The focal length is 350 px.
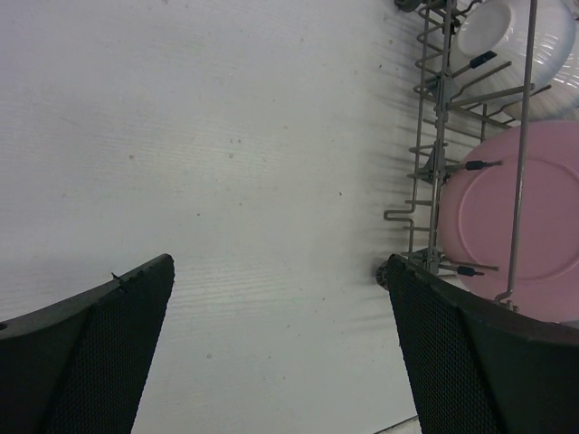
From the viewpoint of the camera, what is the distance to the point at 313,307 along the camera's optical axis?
384 millimetres

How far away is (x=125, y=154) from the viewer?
0.903 ft

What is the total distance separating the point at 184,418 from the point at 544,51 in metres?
0.482

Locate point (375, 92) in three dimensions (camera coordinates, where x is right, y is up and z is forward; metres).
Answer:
(0.093, 0.148, 0.407)

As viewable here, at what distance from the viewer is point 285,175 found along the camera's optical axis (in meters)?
0.353

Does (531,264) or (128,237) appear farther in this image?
(531,264)

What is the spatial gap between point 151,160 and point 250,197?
0.305 feet

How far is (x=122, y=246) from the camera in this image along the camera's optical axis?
0.279m

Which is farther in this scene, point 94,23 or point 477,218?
point 477,218

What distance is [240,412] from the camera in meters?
0.346

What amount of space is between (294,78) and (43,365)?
1.087 feet

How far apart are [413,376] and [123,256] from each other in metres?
0.243

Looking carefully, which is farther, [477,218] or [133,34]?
[477,218]

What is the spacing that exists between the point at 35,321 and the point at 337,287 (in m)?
0.344

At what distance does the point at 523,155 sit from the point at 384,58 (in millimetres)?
203

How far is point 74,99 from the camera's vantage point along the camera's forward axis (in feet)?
0.837

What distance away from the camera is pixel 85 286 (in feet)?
0.877

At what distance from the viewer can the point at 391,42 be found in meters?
0.414

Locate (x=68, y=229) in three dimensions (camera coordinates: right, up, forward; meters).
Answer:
(-0.168, -0.007, 0.259)

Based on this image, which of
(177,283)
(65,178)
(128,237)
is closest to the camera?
(65,178)

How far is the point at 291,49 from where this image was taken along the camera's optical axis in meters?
0.346

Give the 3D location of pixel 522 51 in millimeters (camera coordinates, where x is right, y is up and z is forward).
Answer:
(219, 162, 336)

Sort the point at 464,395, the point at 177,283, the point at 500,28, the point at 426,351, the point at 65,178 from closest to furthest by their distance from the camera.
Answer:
the point at 464,395 < the point at 426,351 < the point at 65,178 < the point at 177,283 < the point at 500,28
